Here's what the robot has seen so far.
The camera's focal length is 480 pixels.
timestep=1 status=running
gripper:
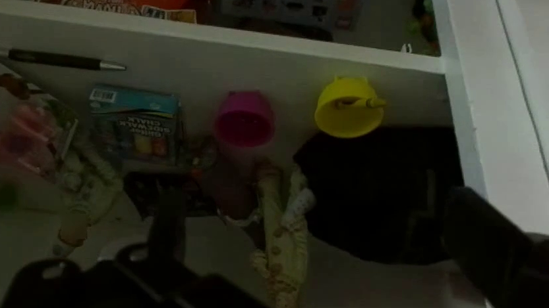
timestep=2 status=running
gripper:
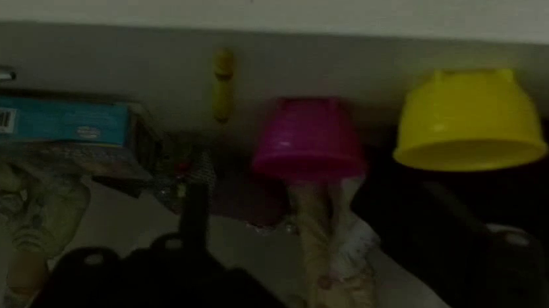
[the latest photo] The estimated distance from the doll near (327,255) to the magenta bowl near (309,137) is 130 mm.
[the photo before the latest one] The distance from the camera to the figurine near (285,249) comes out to 506 mm.
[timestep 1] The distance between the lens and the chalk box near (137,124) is 478 mm.
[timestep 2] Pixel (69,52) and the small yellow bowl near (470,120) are 174 mm apart.
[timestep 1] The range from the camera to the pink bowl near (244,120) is 461 mm.
